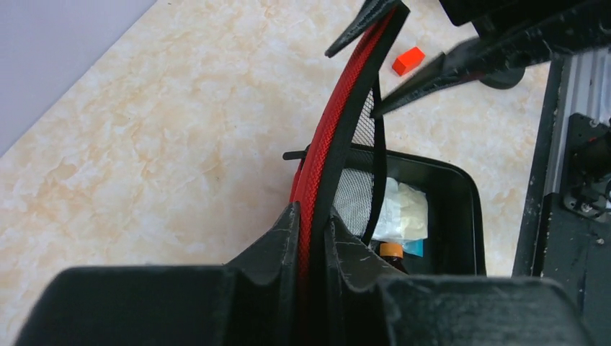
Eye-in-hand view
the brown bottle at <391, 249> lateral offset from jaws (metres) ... right: 0.104
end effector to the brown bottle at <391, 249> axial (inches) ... 4.0
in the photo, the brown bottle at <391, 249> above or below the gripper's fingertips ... below
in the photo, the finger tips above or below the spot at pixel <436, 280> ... above
